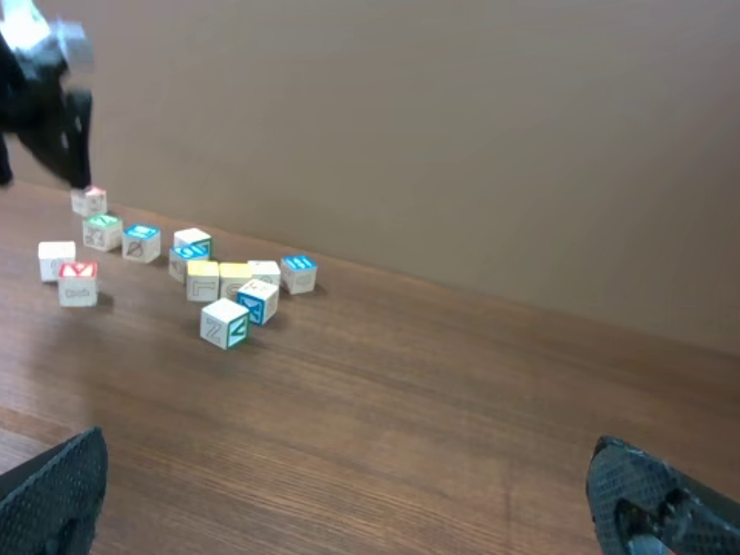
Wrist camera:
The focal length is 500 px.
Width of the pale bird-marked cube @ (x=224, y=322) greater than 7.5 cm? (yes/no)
No
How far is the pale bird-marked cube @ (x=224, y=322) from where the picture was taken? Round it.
42 cm
